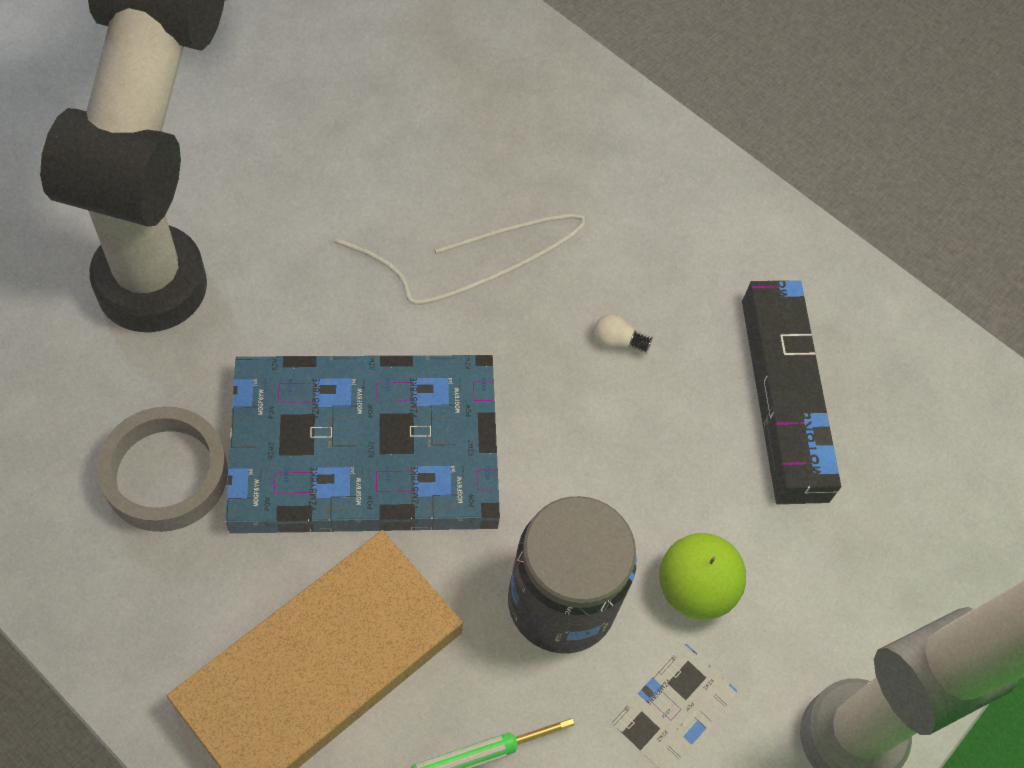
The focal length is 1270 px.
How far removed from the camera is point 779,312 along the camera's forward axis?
1083 millimetres

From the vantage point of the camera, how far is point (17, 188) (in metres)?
1.127

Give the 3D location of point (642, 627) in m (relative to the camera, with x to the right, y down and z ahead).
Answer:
(0.101, 0.188, 0.982)

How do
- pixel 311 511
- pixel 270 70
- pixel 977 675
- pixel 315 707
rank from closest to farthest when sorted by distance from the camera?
1. pixel 977 675
2. pixel 315 707
3. pixel 311 511
4. pixel 270 70

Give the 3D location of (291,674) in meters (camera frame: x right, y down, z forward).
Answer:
(-0.159, 0.209, 0.916)

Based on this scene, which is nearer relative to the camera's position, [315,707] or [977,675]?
[977,675]

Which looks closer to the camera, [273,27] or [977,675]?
[977,675]

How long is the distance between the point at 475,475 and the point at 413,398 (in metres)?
0.084

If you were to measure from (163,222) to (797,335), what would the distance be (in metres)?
0.527

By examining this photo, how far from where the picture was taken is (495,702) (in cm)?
94.7

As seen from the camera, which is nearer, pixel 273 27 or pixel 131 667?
pixel 131 667

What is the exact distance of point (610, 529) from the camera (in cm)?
88.8

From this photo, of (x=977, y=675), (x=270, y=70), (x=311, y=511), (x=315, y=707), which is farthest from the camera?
(x=270, y=70)

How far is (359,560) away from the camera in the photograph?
0.960 meters

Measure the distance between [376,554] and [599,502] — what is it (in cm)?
18.3

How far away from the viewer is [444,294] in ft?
3.618

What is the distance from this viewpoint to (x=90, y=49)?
1206 millimetres

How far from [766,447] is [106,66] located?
0.595 metres

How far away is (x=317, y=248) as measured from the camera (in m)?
1.121

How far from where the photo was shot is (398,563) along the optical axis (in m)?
0.961

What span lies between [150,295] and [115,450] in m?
0.135

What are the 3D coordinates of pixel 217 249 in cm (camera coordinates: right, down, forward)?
(-25.8, -11.8, 111.3)

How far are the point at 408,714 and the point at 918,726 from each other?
0.365m
